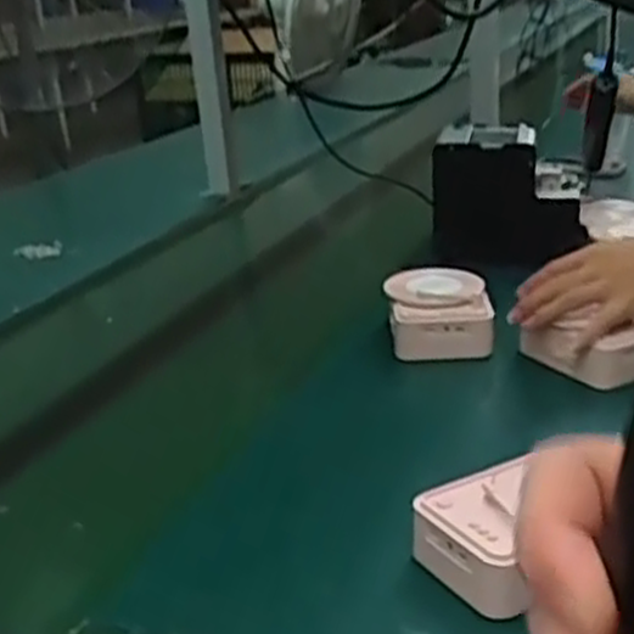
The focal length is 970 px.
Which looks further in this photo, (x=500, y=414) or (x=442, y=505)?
(x=500, y=414)

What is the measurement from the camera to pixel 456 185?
122.7cm

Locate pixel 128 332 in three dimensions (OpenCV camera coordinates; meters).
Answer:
(-0.223, 0.021, 1.198)

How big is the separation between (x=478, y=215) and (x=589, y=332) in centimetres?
42.1

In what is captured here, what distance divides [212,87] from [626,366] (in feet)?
3.19

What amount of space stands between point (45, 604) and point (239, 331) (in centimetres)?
55.2

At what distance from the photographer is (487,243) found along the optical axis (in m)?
1.28

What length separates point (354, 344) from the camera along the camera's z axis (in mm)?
1042

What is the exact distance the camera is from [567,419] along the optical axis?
0.91m

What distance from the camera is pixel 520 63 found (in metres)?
2.51

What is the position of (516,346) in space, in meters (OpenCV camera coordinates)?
(0.191, 0.027, 0.918)

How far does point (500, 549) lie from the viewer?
22.31 inches

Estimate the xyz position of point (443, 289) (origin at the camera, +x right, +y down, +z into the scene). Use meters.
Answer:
(0.129, -0.028, 0.989)

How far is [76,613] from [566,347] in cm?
49.5

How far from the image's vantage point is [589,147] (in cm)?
154.2

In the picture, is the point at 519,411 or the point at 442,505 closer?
the point at 442,505

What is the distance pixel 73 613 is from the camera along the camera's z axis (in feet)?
2.71

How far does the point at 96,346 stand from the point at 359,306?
30.6 centimetres

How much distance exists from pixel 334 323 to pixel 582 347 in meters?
0.35

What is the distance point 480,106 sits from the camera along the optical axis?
1750mm
